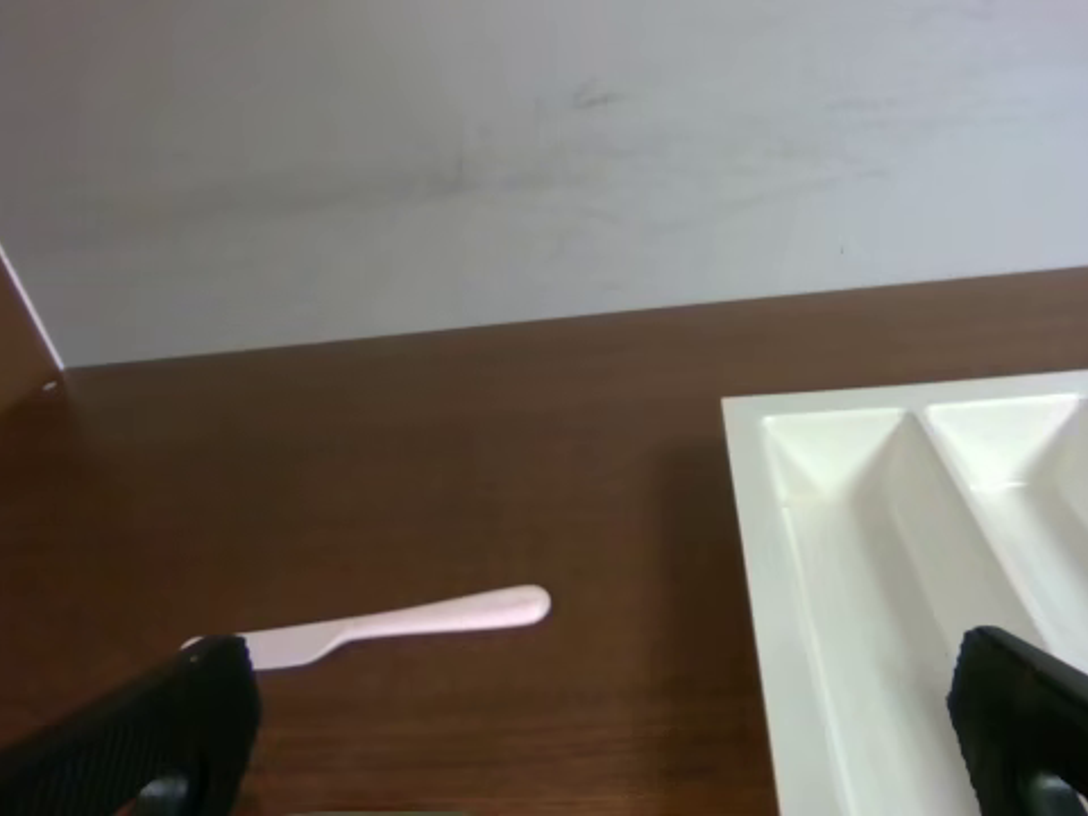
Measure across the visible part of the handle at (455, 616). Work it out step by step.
Real size: about 9.3 cm
Opposite edges: (344, 635), (550, 600)
Size in the image = sqrt((550 - 344)^2 + (635 - 600)^2) = 209 px
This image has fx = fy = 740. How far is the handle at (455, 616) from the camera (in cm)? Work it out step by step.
Distance from the camera = focal length * real size / size in the image = 740 * 9.3 / 209 = 32.9 cm
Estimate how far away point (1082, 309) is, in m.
0.517
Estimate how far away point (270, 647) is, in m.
0.327
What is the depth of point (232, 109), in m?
0.538
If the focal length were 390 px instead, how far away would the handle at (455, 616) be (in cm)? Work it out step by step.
Distance from the camera = focal length * real size / size in the image = 390 * 9.3 / 209 = 17.4 cm
